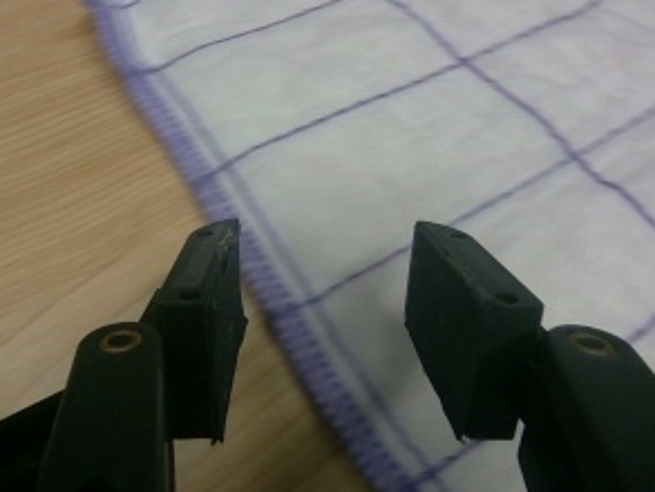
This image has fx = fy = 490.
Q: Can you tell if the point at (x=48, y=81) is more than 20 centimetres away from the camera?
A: No.
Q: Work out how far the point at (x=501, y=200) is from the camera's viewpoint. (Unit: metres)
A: 0.137
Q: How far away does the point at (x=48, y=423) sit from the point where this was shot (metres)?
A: 0.060
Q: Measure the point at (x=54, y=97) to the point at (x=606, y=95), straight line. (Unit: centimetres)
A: 17.4
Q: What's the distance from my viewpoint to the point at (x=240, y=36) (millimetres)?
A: 164
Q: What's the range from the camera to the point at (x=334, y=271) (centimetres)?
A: 12.4
